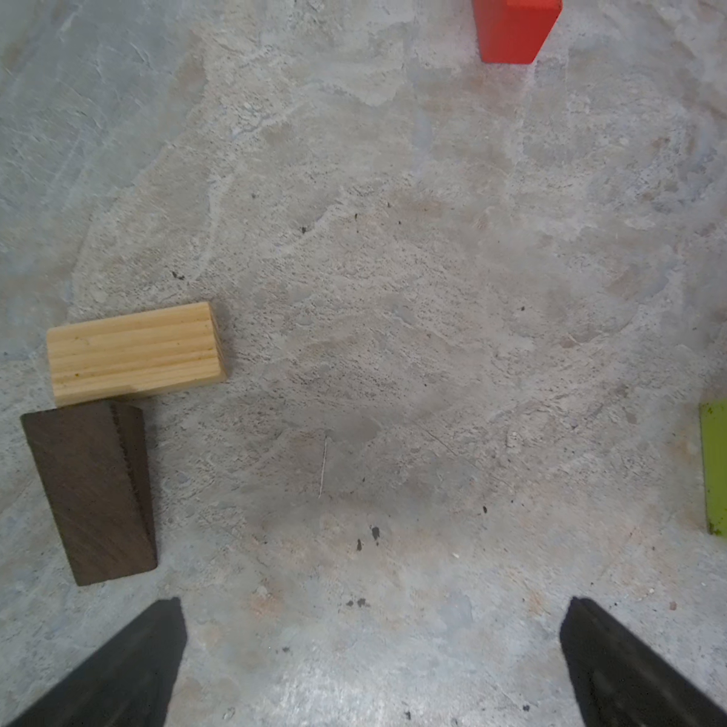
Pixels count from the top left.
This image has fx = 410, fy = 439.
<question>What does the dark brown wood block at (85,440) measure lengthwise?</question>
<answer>6.4 cm.</answer>
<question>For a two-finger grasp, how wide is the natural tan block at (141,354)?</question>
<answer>3.0 cm.</answer>
